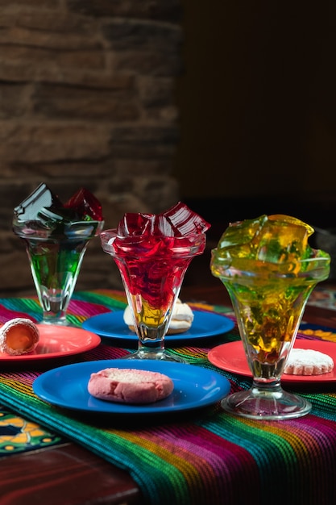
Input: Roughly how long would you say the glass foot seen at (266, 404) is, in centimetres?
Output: 7.8 centimetres
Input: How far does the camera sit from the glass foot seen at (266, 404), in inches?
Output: 39.4 inches
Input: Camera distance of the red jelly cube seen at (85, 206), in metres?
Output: 1.332 metres
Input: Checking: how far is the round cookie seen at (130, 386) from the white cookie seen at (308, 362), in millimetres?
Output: 191 millimetres
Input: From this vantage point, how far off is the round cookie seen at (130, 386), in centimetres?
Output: 97.3 centimetres
